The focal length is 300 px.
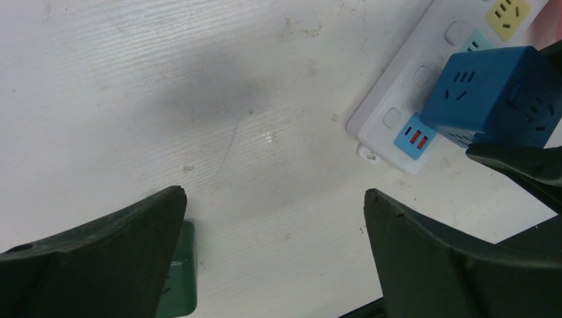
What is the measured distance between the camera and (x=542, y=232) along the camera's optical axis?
1.317 feet

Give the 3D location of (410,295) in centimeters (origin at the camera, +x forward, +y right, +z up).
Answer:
(9.4, 4.1, -4.3)

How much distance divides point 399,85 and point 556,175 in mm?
135

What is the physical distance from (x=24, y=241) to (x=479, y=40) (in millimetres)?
411

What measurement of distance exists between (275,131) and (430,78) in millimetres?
138

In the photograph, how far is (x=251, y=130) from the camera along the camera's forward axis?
26.2cm

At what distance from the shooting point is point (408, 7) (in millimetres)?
259

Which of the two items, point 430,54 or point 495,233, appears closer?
point 430,54

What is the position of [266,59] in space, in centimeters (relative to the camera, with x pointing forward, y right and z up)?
(24.5, -1.2, 8.1)

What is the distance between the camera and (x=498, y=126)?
0.186 metres

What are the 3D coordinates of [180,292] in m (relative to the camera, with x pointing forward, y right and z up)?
(0.231, -0.076, -0.102)

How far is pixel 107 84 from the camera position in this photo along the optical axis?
0.735ft

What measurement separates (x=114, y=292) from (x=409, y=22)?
286 mm

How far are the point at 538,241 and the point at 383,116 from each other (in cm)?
33.8

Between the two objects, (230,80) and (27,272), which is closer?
(27,272)

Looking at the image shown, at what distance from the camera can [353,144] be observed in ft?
0.953

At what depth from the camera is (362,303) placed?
1.195 feet

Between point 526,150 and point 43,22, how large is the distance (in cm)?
31.1

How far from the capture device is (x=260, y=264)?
1.016 ft

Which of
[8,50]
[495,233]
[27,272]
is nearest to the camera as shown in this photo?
[27,272]

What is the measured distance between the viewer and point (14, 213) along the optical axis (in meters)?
0.238

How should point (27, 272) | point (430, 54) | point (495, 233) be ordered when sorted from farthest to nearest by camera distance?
point (495, 233) → point (430, 54) → point (27, 272)
